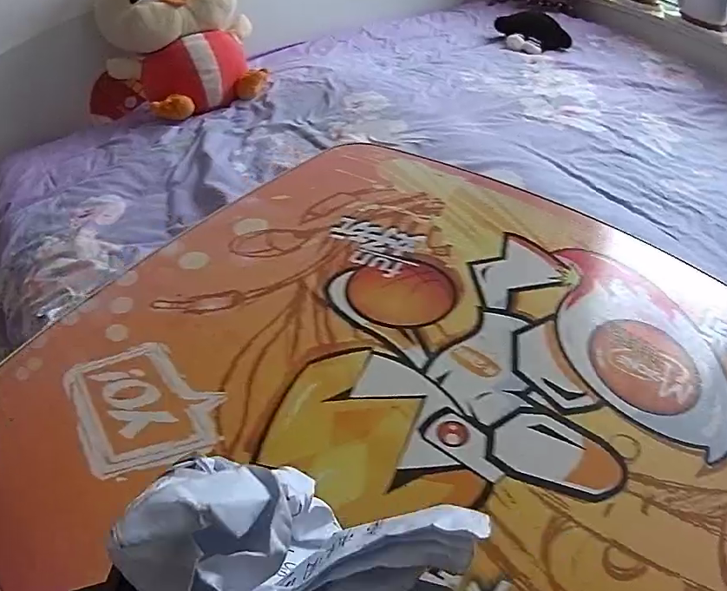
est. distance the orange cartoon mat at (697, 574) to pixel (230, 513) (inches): 7.1
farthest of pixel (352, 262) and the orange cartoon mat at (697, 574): pixel (352, 262)
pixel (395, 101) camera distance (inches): 43.7
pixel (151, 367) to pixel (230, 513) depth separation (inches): 6.5
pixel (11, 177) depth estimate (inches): 37.8
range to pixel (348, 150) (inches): 16.8
